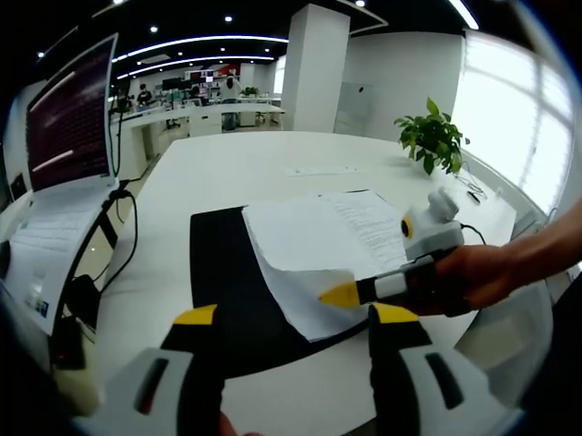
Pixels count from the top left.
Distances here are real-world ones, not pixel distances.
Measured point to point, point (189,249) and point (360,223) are 339 mm apart.
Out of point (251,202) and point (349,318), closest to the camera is point (349,318).
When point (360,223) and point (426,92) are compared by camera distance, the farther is point (426,92).
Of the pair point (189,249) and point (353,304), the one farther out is point (189,249).
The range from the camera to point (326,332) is 213 mm.
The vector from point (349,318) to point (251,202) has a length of 314 mm.
